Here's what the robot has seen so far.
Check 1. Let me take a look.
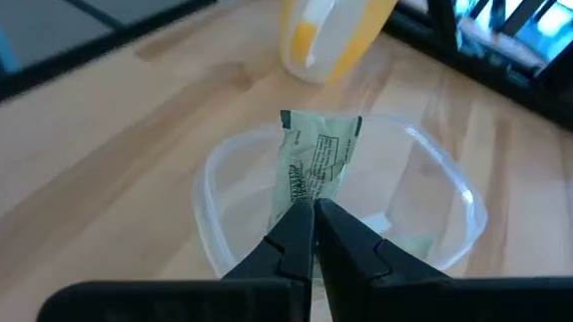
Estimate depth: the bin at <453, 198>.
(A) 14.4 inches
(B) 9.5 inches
(B)
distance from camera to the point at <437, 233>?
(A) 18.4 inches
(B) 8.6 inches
(B)
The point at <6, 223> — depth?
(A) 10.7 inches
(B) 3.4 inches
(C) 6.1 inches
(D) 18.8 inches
(C)
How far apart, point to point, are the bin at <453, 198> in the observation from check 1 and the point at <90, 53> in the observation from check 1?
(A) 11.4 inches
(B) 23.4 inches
(A)
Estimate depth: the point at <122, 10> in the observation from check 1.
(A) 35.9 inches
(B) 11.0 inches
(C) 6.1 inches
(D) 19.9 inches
(B)
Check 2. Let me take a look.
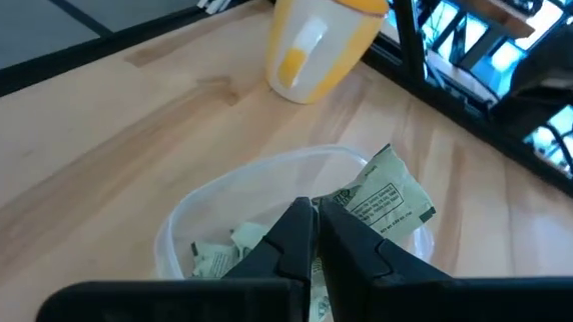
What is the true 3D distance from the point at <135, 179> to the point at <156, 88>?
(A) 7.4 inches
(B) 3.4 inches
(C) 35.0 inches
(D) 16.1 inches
(B)
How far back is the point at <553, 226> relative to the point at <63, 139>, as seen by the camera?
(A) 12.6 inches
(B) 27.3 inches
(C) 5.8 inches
(C)
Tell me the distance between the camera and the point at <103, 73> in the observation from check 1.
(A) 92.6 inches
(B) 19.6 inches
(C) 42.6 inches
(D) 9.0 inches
(D)
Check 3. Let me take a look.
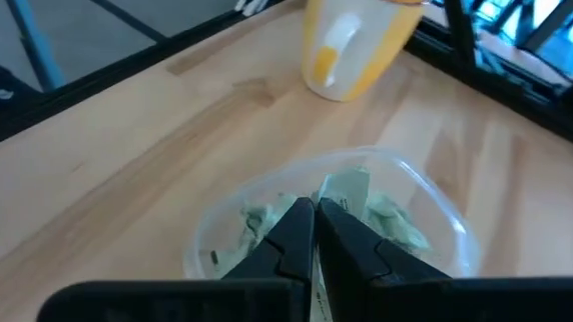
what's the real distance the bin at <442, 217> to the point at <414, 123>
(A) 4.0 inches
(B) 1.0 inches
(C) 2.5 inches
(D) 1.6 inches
(A)
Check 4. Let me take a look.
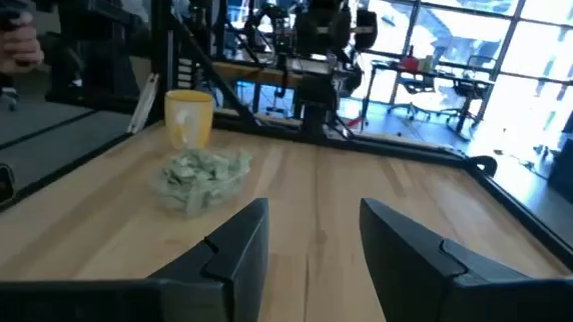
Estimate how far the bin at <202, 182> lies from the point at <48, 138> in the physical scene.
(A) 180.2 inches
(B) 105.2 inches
(B)
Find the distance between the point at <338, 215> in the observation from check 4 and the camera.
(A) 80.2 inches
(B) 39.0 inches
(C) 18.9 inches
(C)
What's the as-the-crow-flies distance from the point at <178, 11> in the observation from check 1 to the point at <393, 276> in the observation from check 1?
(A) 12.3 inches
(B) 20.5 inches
(A)
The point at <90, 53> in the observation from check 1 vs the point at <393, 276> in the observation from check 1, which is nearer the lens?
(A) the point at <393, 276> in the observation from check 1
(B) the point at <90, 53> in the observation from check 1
(A)
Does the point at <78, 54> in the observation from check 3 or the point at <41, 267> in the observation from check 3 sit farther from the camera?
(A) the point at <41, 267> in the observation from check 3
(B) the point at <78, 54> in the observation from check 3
(B)
